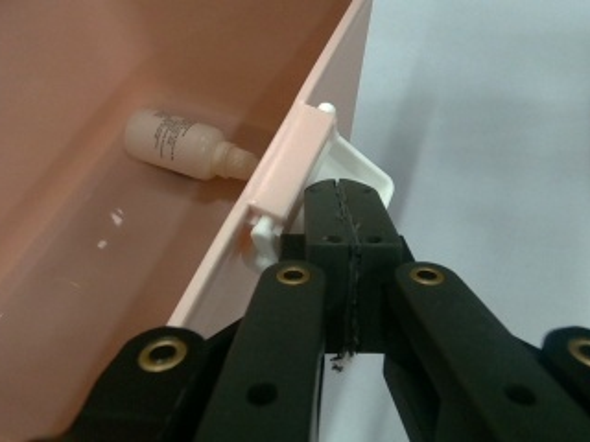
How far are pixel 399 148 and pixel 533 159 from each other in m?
0.085

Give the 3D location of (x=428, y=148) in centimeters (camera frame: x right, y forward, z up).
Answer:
(8.6, 25.3, 4.7)

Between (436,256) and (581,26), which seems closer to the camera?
(436,256)

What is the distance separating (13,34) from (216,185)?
121 mm

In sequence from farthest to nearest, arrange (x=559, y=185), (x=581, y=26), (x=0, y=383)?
(x=581, y=26) > (x=559, y=185) > (x=0, y=383)

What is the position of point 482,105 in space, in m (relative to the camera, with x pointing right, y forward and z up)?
(0.129, 0.269, 0.079)

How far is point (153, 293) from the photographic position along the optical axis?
21.3 cm

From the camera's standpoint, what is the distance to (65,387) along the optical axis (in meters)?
0.192

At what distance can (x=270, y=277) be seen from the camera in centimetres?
7.7

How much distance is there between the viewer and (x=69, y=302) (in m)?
0.212

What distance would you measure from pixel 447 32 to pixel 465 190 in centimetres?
14.9

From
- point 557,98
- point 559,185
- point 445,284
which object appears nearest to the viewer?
point 445,284

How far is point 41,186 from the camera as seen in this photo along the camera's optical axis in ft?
0.758

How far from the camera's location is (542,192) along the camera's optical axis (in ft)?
0.767

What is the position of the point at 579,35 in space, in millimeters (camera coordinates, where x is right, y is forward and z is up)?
(223, 301, 145)

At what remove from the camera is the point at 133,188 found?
0.805ft

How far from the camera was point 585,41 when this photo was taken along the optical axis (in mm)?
298

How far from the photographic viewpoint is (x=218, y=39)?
0.730 feet

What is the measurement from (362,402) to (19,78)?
0.230m

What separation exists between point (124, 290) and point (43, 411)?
6.3 centimetres

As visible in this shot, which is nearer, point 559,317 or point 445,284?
point 445,284

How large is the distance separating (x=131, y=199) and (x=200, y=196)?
1.60 inches

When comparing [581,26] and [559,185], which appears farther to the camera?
[581,26]
